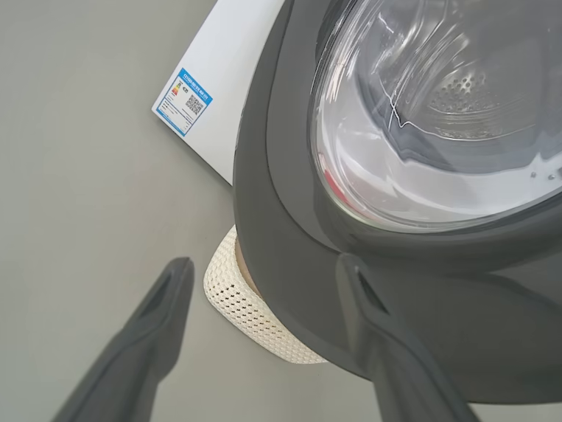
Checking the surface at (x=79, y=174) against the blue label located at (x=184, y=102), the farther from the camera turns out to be the blue label located at (x=184, y=102).
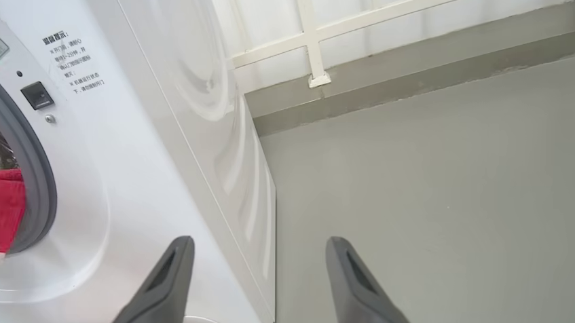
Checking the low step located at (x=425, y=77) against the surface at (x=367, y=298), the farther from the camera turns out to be the low step located at (x=425, y=77).
